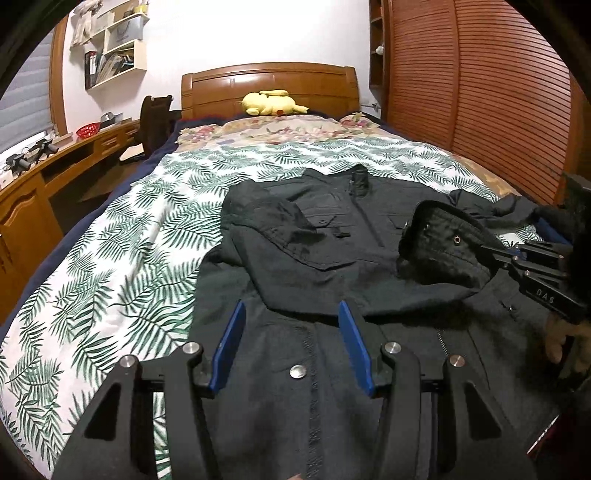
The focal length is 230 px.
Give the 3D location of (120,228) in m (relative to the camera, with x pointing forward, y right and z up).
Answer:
(0.408, -0.398, 0.039)

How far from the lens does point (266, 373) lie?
17.6 cm

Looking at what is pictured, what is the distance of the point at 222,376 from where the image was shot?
0.07m

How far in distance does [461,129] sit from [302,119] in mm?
992

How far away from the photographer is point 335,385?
0.16 metres

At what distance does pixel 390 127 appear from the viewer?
133.2cm

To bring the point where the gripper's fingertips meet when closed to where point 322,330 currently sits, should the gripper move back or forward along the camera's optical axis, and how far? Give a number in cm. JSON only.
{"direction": "forward", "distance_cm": 7.9}

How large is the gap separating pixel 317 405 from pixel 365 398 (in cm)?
3.8

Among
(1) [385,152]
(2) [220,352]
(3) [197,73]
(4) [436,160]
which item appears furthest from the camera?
(3) [197,73]

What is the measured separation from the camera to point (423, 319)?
0.20 metres

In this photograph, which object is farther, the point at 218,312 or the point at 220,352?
the point at 218,312

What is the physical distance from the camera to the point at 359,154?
731 mm

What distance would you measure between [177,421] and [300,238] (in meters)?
0.25

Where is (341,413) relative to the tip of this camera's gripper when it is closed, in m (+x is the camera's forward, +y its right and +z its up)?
(0.005, 0.036, -0.093)

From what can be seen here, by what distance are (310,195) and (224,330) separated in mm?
402

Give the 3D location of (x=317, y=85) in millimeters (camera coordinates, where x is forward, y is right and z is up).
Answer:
(1502, 185, 1292)

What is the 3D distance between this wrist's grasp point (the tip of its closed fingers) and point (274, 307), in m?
0.11

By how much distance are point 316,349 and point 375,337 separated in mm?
123

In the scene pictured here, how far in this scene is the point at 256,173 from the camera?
0.61 m

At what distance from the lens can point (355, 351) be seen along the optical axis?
8.4cm

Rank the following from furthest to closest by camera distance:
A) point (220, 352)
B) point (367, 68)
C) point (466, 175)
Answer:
point (367, 68)
point (466, 175)
point (220, 352)

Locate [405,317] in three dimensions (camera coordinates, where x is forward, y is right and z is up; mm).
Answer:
(208, 116, -75)

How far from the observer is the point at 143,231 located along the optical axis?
35.6cm

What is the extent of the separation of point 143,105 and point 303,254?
3.900ft

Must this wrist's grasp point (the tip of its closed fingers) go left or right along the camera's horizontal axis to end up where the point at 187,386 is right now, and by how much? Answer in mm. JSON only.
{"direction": "left", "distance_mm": 33}

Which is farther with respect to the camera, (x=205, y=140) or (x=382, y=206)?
(x=205, y=140)

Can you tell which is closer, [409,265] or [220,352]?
[220,352]
